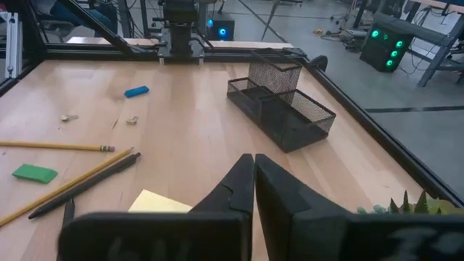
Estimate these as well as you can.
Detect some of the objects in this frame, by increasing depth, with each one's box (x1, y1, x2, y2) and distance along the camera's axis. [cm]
yellow sticky note: [128, 189, 192, 213], 28.1 cm
yellow pencil: [0, 149, 132, 227], 28.3 cm
green eraser: [12, 164, 57, 183], 31.3 cm
yellow pencil: [0, 141, 115, 152], 35.6 cm
black mesh desk organizer: [227, 49, 336, 152], 44.9 cm
blue eraser: [124, 86, 149, 98], 49.5 cm
black computer tower: [207, 12, 235, 41], 257.8 cm
black computer tower: [360, 23, 414, 72], 300.7 cm

